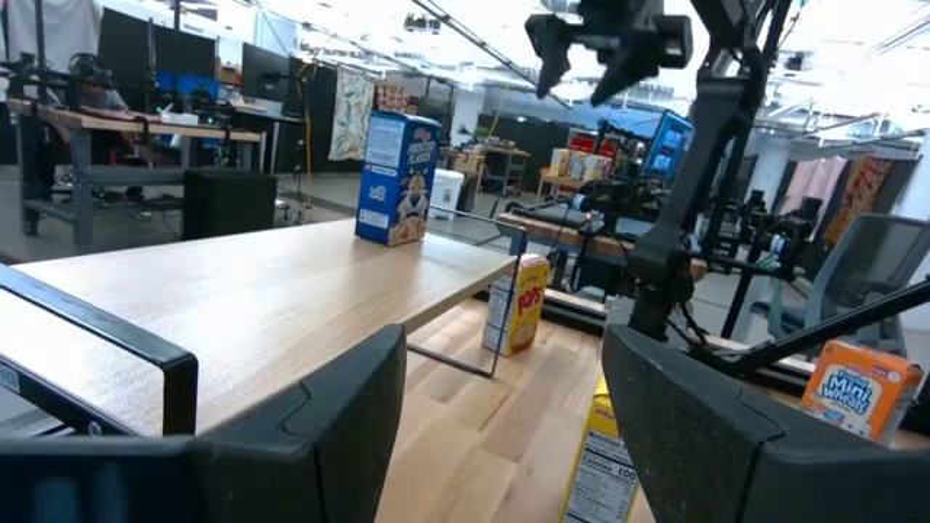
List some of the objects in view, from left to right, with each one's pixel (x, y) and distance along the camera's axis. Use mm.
wooden workbench: [66, 118]; 2590 mm
black box: [217, 202]; 3128 mm
wooden workbench: [259, 313]; 262 mm
blue cereal box: [398, 166]; 435 mm
wooden workbench: [470, 449]; 417 mm
wooden workbench: [510, 176]; 4853 mm
yellow cereal box: [519, 321]; 615 mm
wooden workbench: [536, 228]; 1831 mm
yellow cereal box: [560, 157]; 2266 mm
yellow cereal box: [596, 167]; 2127 mm
yellow cereal box: [603, 484]; 299 mm
yellow cereal box: [866, 392]; 480 mm
gray office chair: [876, 256]; 2033 mm

